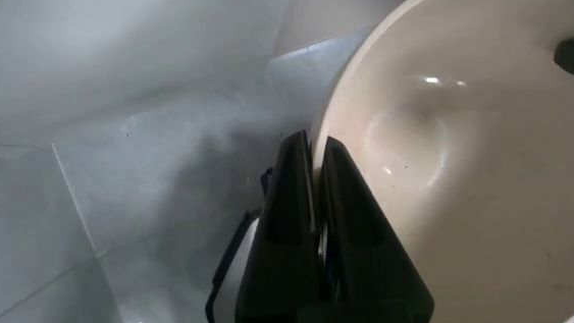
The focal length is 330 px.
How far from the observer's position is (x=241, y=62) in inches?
17.42

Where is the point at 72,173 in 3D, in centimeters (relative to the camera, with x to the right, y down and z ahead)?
(-40.5, 2.3, 62.4)

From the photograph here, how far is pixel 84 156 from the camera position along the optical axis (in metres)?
0.63

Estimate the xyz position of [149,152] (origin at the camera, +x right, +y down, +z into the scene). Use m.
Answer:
(-0.268, -0.018, 0.646)

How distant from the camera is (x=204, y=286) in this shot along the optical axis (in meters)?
0.67

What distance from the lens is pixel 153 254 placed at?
0.65 metres

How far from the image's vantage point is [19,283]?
44.4 cm

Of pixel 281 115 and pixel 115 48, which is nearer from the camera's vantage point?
pixel 115 48

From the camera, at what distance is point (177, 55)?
32.1 cm

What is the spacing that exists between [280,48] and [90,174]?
0.43 metres

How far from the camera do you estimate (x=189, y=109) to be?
0.66m

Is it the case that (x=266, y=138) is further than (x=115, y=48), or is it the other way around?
(x=266, y=138)

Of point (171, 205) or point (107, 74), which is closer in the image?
point (107, 74)

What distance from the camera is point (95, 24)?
205 millimetres

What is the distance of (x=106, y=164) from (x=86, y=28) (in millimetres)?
491

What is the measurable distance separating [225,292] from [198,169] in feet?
0.85

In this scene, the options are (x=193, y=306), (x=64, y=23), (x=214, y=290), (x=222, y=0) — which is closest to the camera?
(x=64, y=23)

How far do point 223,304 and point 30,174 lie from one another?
37.9 centimetres

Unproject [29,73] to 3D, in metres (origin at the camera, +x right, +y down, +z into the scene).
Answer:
(-0.182, -0.062, 0.232)

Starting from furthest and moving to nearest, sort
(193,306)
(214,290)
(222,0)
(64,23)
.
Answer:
(193,306), (214,290), (222,0), (64,23)

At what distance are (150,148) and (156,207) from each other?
0.12m

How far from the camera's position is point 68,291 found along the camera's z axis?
53.5cm

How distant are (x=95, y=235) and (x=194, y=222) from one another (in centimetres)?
18.6
